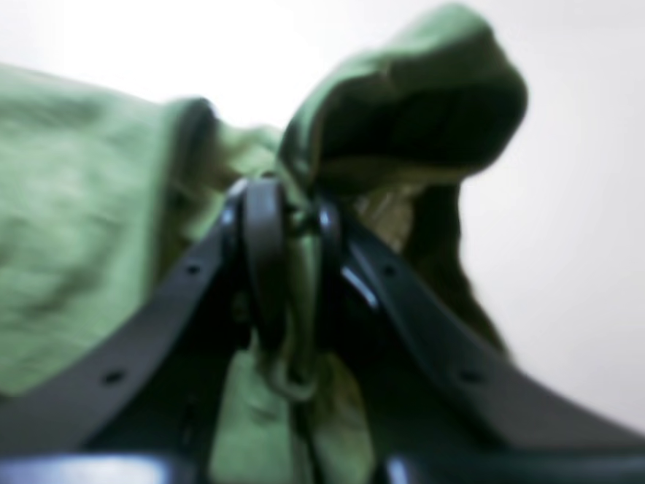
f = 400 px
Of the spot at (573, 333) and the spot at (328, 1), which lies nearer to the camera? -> the spot at (573, 333)
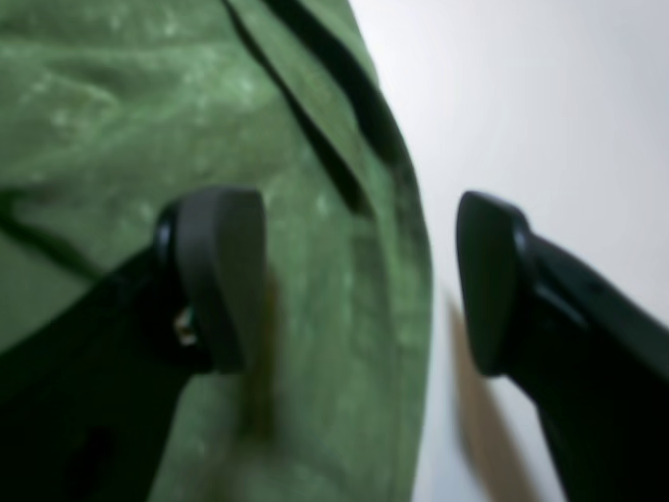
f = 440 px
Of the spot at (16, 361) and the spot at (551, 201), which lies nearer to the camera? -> the spot at (16, 361)
